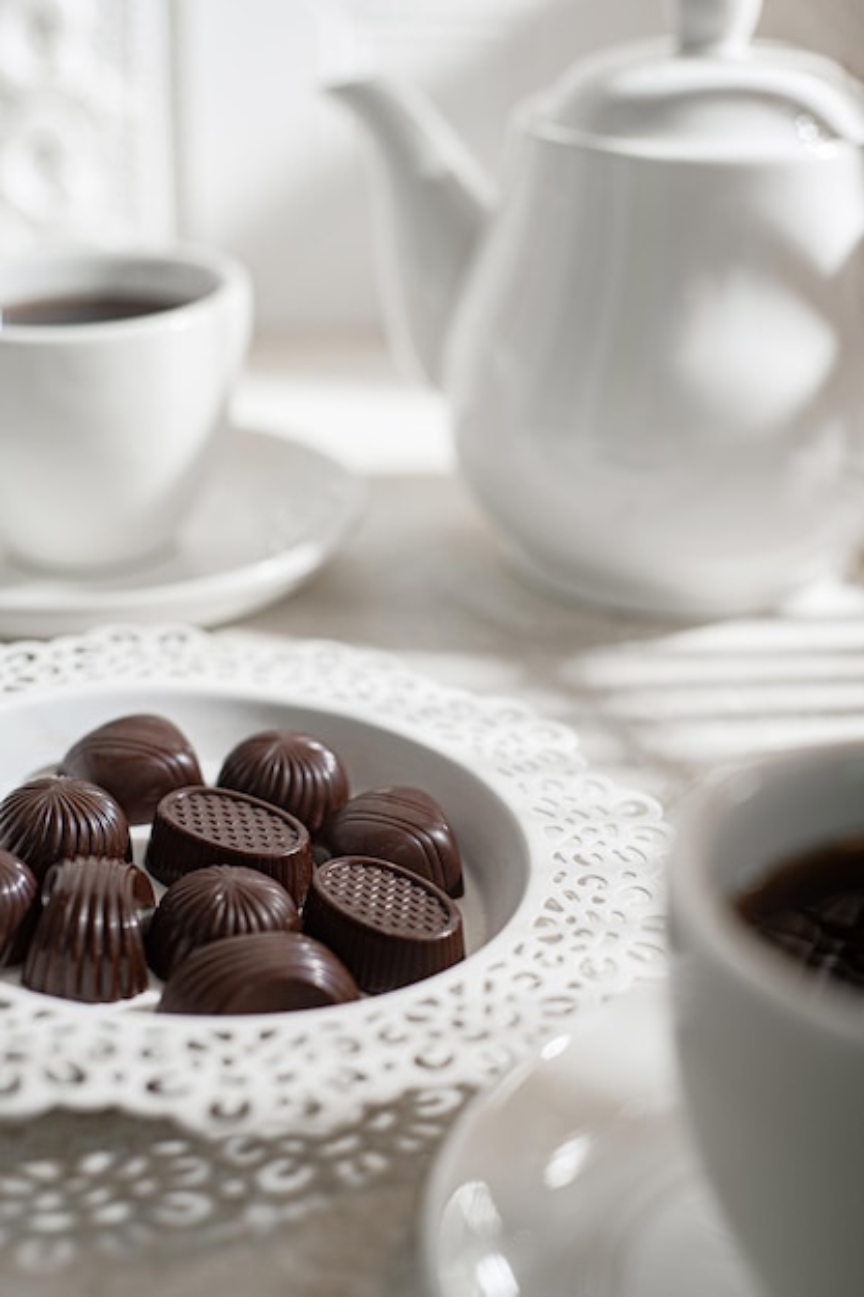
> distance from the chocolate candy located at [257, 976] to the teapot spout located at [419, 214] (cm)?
29.4 centimeters.
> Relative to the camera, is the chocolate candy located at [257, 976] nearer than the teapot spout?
Yes.
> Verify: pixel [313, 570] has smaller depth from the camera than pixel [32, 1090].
No.
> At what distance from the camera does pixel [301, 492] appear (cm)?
79.2 centimeters.
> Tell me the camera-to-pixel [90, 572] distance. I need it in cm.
74.3 centimeters.
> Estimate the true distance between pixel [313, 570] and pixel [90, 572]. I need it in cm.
6.1 centimeters.
